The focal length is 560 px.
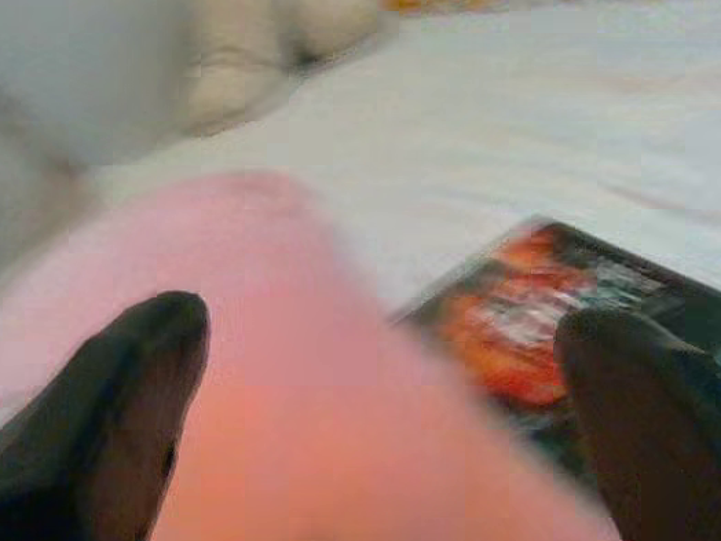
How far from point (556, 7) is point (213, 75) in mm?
540

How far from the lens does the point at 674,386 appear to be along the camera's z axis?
0.240 feet

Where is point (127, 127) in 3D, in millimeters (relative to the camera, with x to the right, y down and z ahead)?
(-397, -244, 939)

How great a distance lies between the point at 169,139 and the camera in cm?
95.2

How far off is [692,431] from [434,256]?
352 millimetres

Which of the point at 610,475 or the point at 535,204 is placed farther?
the point at 535,204

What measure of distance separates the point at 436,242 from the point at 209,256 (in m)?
0.202

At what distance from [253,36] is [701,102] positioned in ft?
2.201

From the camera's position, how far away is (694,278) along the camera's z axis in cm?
32.7

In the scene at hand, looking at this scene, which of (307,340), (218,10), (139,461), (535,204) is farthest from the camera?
(218,10)

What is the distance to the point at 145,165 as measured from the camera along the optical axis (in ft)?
2.846

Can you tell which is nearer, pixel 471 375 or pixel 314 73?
pixel 471 375

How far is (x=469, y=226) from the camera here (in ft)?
1.443

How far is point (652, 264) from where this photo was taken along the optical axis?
0.326m

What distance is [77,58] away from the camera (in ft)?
2.875

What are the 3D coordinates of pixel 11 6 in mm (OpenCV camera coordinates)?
(-531, -403, 831)

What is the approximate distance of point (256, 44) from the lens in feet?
2.998

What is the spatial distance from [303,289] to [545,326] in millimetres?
134

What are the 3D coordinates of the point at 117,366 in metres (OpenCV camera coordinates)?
(-0.031, 0.012, 0.071)

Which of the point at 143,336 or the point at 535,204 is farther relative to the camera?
the point at 535,204

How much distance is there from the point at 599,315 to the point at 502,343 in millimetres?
214

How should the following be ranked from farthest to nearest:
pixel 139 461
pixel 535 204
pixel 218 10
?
1. pixel 218 10
2. pixel 535 204
3. pixel 139 461

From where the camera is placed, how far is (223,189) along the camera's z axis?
37.5 cm
